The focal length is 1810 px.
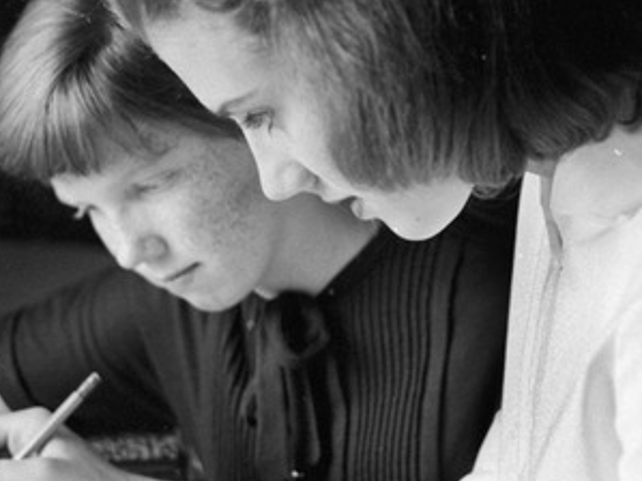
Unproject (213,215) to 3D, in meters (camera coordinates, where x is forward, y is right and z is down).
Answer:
(1.29, -0.08, -0.02)

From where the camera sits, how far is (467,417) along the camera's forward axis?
1317mm

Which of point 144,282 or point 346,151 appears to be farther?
point 144,282

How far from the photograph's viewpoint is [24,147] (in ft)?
4.23

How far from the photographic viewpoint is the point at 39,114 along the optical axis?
50.1 inches

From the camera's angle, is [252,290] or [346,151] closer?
[346,151]

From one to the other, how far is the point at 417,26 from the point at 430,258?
1.67ft

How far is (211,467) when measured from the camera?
146 centimetres

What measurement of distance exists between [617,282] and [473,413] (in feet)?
1.22

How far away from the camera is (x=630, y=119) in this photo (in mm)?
926

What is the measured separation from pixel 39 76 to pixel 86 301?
0.27m

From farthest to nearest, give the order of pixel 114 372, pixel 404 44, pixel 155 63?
pixel 114 372 > pixel 155 63 > pixel 404 44

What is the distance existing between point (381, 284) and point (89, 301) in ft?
0.91

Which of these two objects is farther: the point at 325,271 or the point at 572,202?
the point at 325,271

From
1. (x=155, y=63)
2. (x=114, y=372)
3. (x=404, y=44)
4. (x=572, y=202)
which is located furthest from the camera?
(x=114, y=372)

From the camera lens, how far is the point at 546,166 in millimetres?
966

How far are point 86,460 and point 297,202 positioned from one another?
242 millimetres

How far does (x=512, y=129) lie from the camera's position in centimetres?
89

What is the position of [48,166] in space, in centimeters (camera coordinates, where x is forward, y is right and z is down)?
(128, -19, -5)

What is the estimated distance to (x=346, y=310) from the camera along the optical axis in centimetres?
136

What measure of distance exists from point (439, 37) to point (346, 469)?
0.58 metres

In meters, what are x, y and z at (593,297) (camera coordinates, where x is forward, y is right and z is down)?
(1.01, 0.15, 0.03)

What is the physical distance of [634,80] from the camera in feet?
2.96
